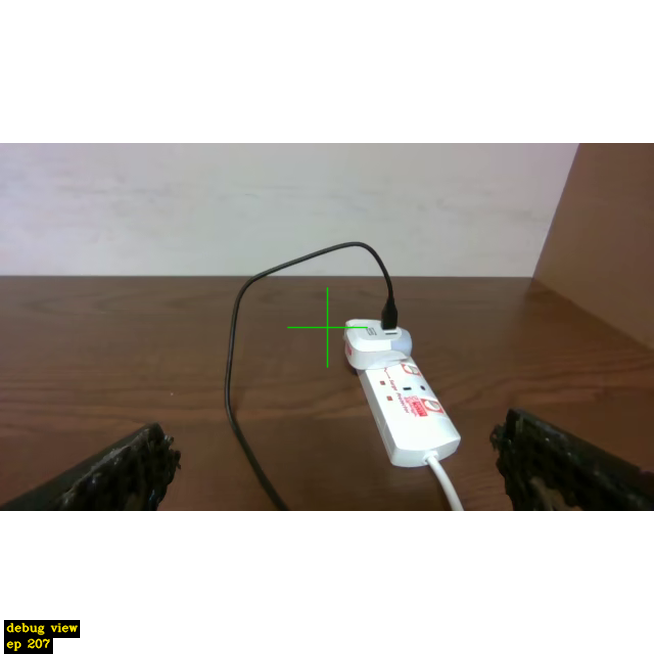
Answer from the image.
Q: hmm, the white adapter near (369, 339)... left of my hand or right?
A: right
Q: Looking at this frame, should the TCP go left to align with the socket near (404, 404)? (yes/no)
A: no
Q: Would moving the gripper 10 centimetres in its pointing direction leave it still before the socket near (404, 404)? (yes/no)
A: yes
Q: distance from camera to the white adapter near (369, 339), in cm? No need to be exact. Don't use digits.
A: thirty-five centimetres
